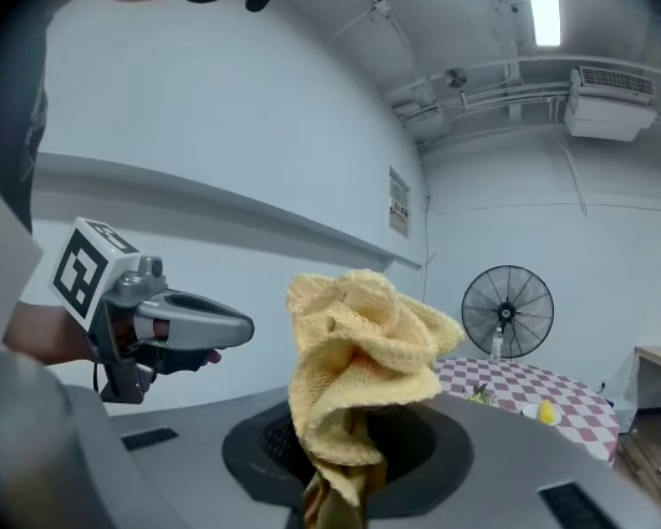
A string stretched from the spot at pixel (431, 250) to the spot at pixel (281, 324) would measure 1.9 metres.
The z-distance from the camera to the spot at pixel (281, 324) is 0.9 metres.
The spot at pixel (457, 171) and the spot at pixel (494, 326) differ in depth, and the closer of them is the spot at pixel (494, 326).
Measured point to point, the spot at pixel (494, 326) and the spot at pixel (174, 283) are 2.2 metres apart.
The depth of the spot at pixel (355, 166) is 1.2 metres.
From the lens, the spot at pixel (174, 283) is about 0.6 metres away.
